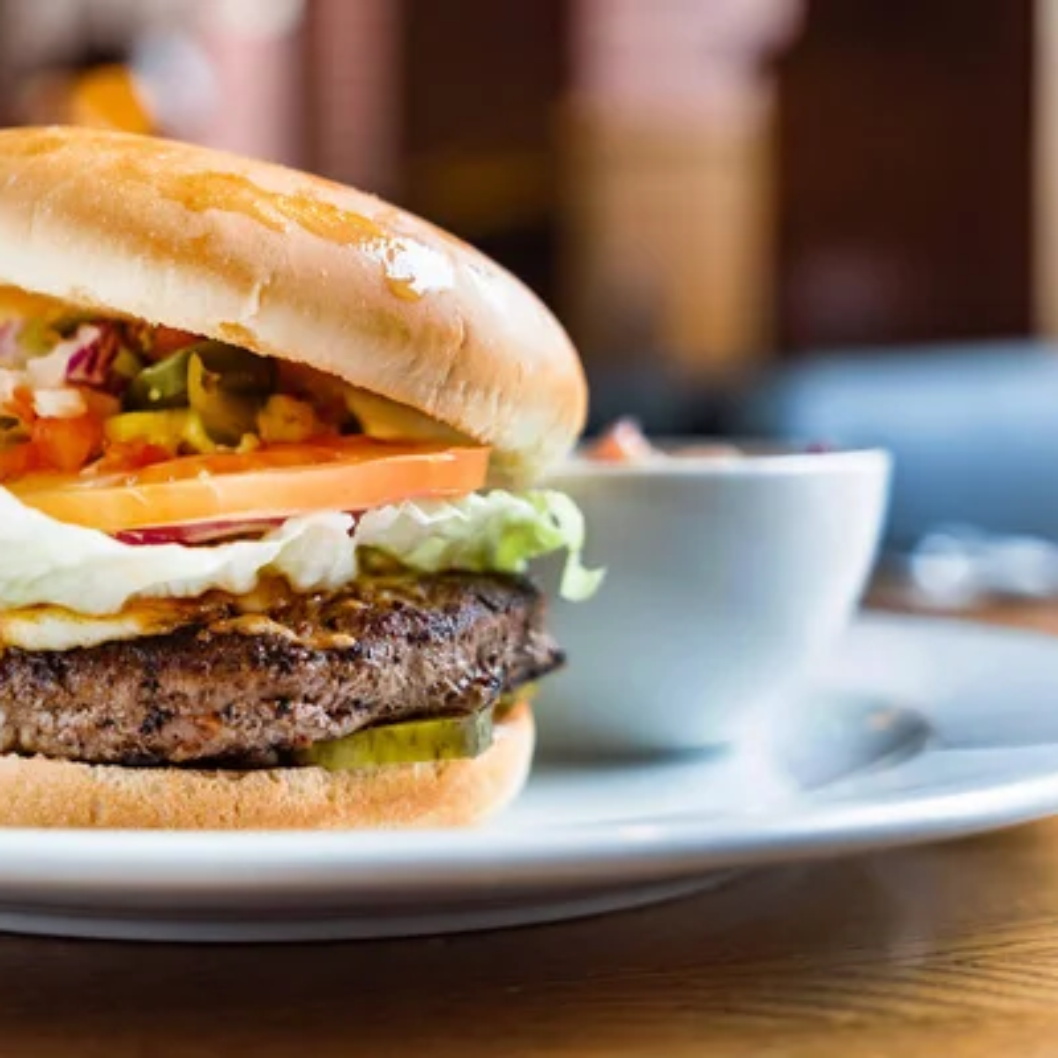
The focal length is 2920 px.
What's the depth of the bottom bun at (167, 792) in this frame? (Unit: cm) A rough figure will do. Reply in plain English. Along the camera's viewing axis, the bottom bun at (167, 792) is 44 cm out.
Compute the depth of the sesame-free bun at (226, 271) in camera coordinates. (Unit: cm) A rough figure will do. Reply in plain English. The estimated depth of the sesame-free bun at (226, 271) from the camera is 44 cm.
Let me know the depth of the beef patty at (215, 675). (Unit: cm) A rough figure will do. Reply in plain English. The camera sees the beef patty at (215, 675) at a depth of 44 cm.
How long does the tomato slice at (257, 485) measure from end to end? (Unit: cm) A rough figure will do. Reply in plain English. The maximum extent of the tomato slice at (257, 485) is roughly 7 cm.
